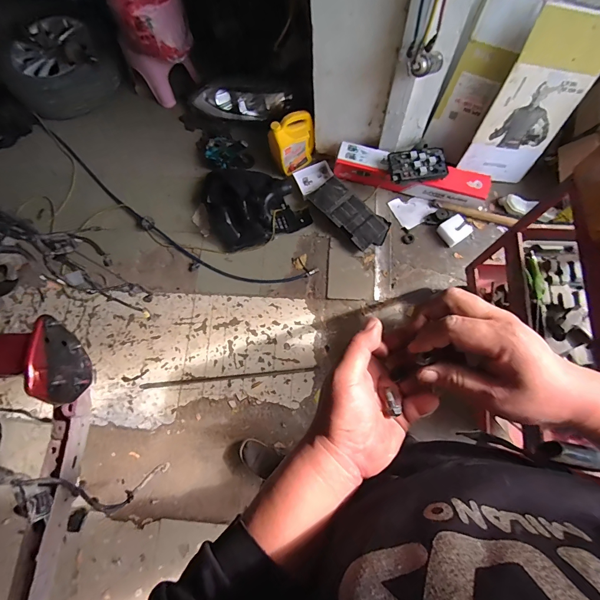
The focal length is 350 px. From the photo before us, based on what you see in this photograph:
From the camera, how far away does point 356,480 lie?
1.043ft

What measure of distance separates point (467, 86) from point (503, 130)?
0.229m

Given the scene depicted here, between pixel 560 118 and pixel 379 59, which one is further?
pixel 560 118

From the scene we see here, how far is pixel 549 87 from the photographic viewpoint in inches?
50.64

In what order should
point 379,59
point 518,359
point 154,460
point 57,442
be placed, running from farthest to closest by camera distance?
point 154,460, point 379,59, point 57,442, point 518,359

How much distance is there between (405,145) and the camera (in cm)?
155.6

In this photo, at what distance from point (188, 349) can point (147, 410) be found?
291mm

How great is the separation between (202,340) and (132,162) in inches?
40.88

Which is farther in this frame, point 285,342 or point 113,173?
point 113,173

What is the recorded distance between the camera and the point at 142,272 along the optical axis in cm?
161.5

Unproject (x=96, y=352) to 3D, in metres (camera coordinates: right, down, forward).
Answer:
(-0.885, 0.227, 1.509)

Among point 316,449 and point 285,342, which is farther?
point 285,342

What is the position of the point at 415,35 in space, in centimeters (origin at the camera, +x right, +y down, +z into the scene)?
(34.6, -79.6, 104.2)

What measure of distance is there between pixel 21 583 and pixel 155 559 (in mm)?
622

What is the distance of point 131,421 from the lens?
56.09 inches

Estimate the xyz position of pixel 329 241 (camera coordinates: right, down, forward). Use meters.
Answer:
(0.135, -0.268, 1.603)

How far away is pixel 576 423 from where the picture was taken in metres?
0.295

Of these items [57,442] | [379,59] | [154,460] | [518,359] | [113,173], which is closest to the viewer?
[518,359]

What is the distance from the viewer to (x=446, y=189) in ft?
5.162

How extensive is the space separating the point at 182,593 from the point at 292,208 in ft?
4.978

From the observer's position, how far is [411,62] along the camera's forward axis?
3.614 ft

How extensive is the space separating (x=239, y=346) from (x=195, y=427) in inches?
14.50

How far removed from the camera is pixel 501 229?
1570 mm
